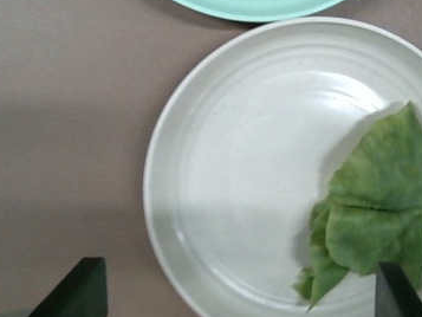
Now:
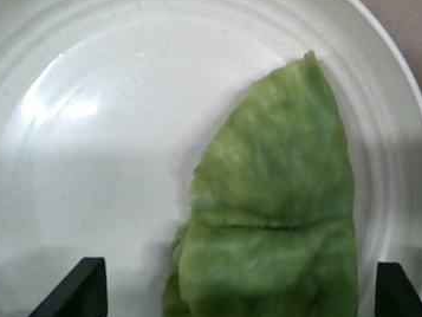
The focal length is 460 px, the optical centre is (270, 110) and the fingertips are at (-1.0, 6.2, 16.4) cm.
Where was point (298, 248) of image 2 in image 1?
[395, 223]
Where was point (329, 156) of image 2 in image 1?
[417, 169]
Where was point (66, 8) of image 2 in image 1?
[256, 62]
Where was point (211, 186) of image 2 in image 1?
[342, 181]
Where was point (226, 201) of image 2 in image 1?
[351, 191]
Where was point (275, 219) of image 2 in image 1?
[378, 204]
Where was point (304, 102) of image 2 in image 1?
[405, 135]
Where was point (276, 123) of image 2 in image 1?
[386, 147]
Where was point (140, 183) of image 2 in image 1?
[294, 174]
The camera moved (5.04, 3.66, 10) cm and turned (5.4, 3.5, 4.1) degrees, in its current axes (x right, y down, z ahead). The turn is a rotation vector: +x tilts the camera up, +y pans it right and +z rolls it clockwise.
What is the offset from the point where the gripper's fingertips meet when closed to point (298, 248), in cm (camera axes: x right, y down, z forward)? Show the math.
Match in image 1: (395, 223)
Lens distortion: small
Corrected for the turn = (395, 223) rotated by (-5.4, -3.5, -4.1) degrees = (378, 260)
Shift in x = 378 - 298 = 80 px
Pixels from centre = 378 - 270 = 108 px
Depth = (focal length × move right - pixels from centre × move ahead) / shift = (460 × 5.04 - 108 × 10) / 80 = (2318.4 - 1080) / 80 = 1238.4 / 80 = 15.5 cm
Right of the camera = (x - centre x) × depth / focal length = (298 - 270) × 15.5 / 460 = 0.9 cm
Down from the camera = (y - centre y) × depth / focal length = (248 - 110) × 15.5 / 460 = 4.7 cm
Offset = (right, down, depth) - fingertips = (0.9, 4.7, 15.5) - (-1.0, 6.2, 16.4) = (1.9, -1.5, -0.9) cm
Would closing now pinch that exact spot? maybe
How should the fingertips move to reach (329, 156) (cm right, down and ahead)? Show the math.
Match in image 1: (417, 169)
Lens distortion: small
Corrected for the turn = (417, 169) rotated by (-5.4, -3.5, -4.1) degrees = (394, 203)
Shift in x = 394 - 329 = 65 px
Pixels from centre = 394 - 270 = 124 px
Depth = (focal length × move right - pixels from centre × move ahead) / shift = (460 × 5.04 - 124 × 10) / 65 = (2318.4 - 1240) / 65 = 1078.4 / 65 = 16.6 cm
Right of the camera = (x - centre x) × depth / focal length = (329 - 270) × 16.6 / 460 = 2.1 cm
Down from the camera = (y - centre y) × depth / focal length = (156 - 110) × 16.6 / 460 = 1.7 cm
Offset = (right, down, depth) - fingertips = (2.1, 1.7, 16.6) - (-1.0, 6.2, 16.4) = (3.1, -4.5, 0.2) cm
Would closing now pinch that exact spot? no
